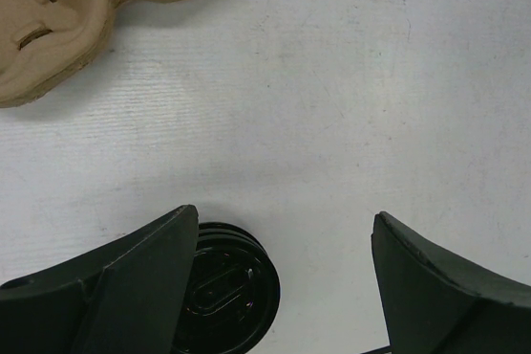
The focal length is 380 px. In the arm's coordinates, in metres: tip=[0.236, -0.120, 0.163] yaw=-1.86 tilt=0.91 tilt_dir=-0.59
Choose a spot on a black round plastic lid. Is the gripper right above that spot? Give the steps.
Black round plastic lid: at (233, 293)
Spot straight below the gripper: (223, 188)
Offset right in the picture ≈ 0.001 m
Offset up in the picture ≈ -0.071 m
Picture right, in the arm's axes = (cos(yaw), sin(yaw)) = (cos(-1.86), sin(-1.86)) = (-0.285, -0.958)
Picture up, in the arm's axes = (-sin(yaw), cos(yaw)) = (0.958, -0.285)
Move = offset right * picture right + offset up * picture up = 0.001 * (-0.285, -0.958) + (-0.071) * (0.958, -0.285) = (-0.068, 0.019) m
New position = tip + move = (0.236, -0.120) + (-0.068, 0.019) = (0.168, -0.101) m
Distance to move = sqrt((-0.068)^2 + 0.019^2) = 0.071 m
Lined up (within 0.02 m)? 0.071 >= 0.02, so no
